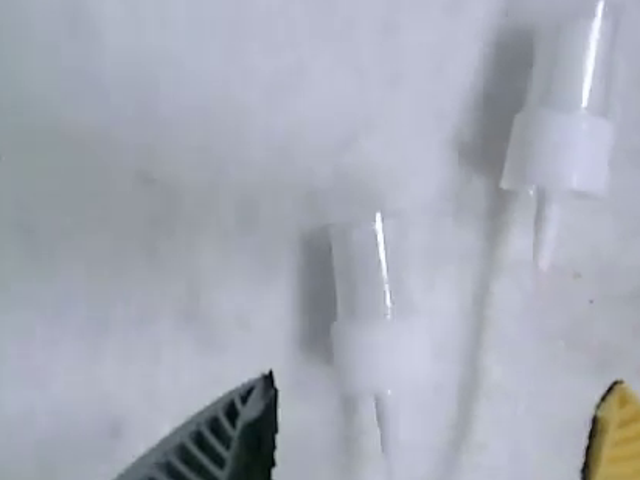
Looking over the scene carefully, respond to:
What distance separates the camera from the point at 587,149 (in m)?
0.160

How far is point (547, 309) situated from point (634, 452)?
0.236ft

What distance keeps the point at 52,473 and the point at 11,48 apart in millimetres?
106

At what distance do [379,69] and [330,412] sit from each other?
0.086 m

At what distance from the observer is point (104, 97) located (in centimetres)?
17.7

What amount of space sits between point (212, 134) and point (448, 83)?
0.193 ft

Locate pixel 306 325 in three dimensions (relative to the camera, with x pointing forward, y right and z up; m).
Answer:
(0.175, -0.003, -0.021)

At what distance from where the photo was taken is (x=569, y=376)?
0.172 meters

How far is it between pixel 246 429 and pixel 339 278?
69 mm

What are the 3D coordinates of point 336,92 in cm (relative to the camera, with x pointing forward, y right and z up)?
(17.4, 0.4, 3.6)

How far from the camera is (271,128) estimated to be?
0.175 meters

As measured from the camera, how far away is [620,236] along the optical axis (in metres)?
0.171

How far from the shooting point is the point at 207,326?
17.7 centimetres

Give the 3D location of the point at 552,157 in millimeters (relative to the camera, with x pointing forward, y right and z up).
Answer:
(161, 53, 19)

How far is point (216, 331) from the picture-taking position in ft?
0.579

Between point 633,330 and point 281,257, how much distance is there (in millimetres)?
89

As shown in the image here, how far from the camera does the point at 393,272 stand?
17.4 cm

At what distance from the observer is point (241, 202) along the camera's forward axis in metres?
0.176
